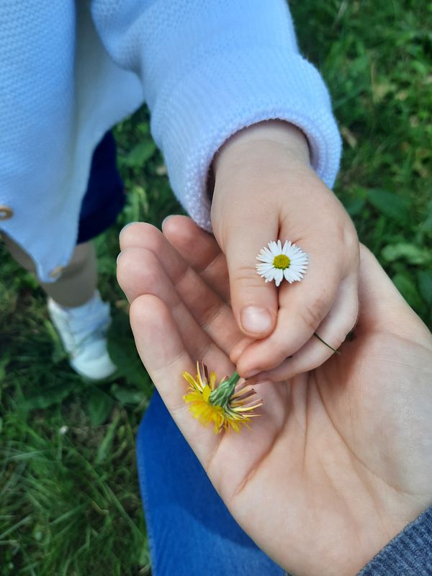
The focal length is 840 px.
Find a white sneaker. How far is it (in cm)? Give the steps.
Position in the image: (85, 336)
Edge pixels: (75, 307), (100, 379)
Size in the image = √((100 − 75)² + (379 − 307)²) = 76 px
Real size ≈ 9.0 cm
Depth = focal length × real size / size in the image = 840 × 9.0 / 76 = 99.5 cm
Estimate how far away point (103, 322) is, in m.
1.025
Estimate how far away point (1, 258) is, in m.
1.102
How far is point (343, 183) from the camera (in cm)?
112.4
